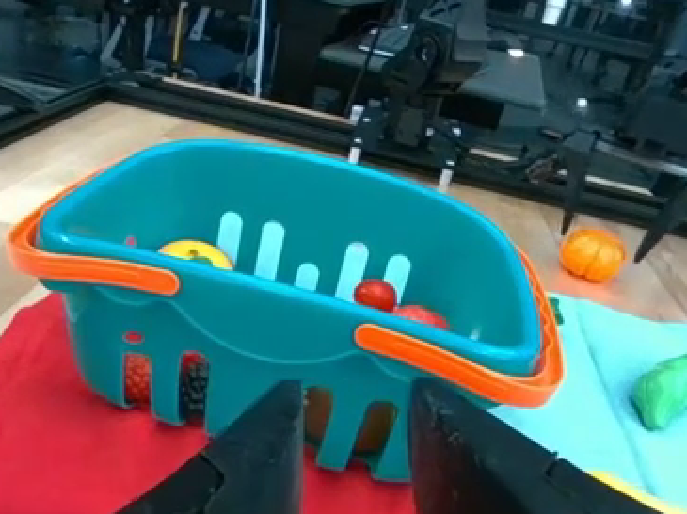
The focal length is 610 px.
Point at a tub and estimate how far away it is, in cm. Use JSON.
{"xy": [288, 307], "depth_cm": 22.4}
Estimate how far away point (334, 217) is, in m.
0.37
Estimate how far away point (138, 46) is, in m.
2.20
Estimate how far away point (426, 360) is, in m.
0.22
